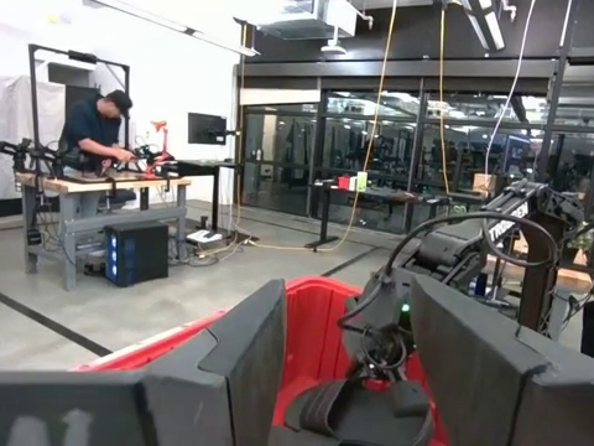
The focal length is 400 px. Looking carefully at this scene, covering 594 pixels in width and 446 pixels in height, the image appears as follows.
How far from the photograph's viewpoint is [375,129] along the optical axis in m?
5.016

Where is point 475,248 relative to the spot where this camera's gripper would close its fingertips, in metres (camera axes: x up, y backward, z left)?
(-0.013, -0.402, -0.219)

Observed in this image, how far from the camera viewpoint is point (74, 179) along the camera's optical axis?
334.2cm

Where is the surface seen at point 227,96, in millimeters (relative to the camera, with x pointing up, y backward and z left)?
(1783, -5689, 976)

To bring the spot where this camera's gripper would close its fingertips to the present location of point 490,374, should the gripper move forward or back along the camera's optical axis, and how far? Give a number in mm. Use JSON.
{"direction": "back", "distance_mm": 44}

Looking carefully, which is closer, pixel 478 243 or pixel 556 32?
pixel 478 243

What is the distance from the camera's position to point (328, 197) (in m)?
4.933

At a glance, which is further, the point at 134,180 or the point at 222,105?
the point at 222,105

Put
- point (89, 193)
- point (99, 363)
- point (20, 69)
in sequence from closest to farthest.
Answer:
point (99, 363) < point (89, 193) < point (20, 69)

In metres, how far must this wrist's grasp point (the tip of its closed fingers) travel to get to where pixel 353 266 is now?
4.196

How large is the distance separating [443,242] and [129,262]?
3.252 metres

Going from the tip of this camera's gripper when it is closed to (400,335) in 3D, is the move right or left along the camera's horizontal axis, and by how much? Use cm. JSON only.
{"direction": "right", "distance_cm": 11.4}

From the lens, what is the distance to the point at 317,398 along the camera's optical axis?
621mm

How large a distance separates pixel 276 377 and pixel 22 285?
12.644 ft

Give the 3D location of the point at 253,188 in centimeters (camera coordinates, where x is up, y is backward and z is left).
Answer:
(51.0, -607.3, 65.2)

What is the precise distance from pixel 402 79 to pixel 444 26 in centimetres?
70.8

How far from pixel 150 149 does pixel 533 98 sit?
12.846ft

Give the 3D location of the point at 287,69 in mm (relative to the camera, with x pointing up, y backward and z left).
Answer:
(2060, -5418, 119)

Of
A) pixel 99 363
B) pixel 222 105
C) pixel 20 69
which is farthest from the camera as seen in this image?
pixel 222 105

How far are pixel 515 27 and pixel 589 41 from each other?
693 millimetres

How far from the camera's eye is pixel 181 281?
3.555 meters

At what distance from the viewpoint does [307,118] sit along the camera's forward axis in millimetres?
5444

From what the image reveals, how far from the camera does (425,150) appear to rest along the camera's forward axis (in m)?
4.638

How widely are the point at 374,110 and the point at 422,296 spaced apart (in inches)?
204.53

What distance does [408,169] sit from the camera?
4841 mm

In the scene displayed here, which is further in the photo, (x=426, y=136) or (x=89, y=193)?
(x=426, y=136)

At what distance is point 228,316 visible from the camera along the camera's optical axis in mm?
81
